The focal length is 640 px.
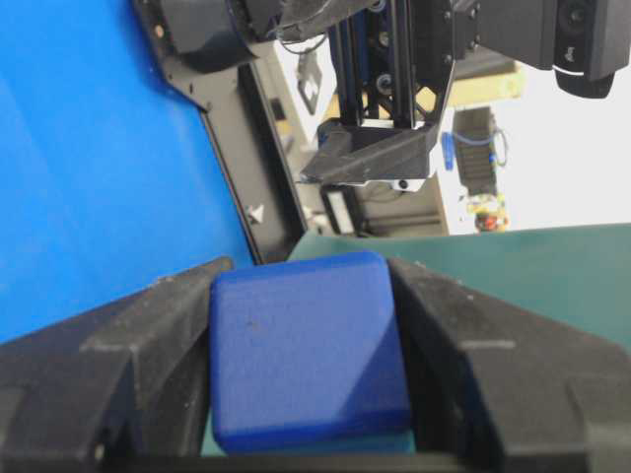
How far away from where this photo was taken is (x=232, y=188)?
0.779 m

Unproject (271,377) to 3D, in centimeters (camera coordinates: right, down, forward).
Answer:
(-0.7, 2.3, 11.0)

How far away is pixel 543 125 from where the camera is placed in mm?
2322

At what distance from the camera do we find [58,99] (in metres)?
0.529

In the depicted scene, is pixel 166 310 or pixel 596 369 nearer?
pixel 596 369

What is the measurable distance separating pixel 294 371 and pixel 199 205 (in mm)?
620

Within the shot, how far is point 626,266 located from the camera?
745mm

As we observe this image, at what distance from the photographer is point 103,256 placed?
0.571m

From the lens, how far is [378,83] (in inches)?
12.70

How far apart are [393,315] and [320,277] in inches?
0.61

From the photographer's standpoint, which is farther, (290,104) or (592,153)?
(592,153)

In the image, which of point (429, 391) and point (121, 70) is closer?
point (429, 391)

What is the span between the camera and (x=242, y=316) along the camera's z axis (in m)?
0.119

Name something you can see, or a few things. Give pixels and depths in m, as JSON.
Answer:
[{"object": "block", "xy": [309, 350], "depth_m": 0.113}]

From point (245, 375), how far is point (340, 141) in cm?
22.4

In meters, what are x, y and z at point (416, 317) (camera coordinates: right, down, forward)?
(0.020, 0.014, 0.121)

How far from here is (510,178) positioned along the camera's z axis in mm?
2376

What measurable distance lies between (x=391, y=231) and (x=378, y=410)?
8.493 ft
